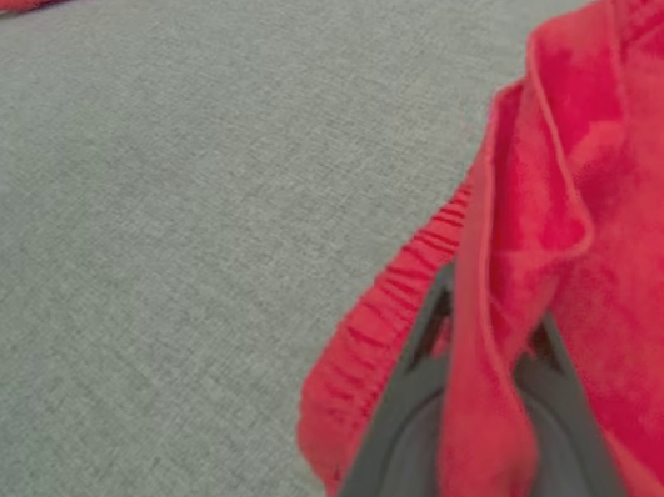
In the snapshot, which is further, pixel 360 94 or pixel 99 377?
pixel 360 94

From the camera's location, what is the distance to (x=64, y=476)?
0.184 m

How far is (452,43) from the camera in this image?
240 mm

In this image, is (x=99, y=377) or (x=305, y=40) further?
(x=305, y=40)

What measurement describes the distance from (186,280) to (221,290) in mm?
15

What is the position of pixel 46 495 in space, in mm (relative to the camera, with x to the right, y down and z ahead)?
(-73, 65, 183)

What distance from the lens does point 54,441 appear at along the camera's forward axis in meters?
0.192

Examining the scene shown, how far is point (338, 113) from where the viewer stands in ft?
0.765

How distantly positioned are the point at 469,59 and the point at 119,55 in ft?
0.586

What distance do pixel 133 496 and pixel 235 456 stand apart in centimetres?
2.9

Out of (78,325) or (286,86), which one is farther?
(286,86)

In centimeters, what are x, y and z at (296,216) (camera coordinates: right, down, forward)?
(-1.0, -1.1, 20.6)

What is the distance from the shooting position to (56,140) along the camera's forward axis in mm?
290

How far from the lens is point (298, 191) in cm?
21.2

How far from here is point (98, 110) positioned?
293 millimetres

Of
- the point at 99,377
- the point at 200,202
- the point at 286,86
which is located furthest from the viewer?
the point at 286,86

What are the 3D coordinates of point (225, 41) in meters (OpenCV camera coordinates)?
(-0.046, -0.094, 0.296)

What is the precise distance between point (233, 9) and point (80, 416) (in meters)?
0.207

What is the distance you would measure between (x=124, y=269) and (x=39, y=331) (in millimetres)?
31

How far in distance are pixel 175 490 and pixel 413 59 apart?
169 millimetres

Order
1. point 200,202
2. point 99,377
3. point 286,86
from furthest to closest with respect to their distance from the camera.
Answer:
point 286,86
point 200,202
point 99,377

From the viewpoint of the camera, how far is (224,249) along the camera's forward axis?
20.9 cm

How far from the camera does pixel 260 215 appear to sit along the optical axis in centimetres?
21.2
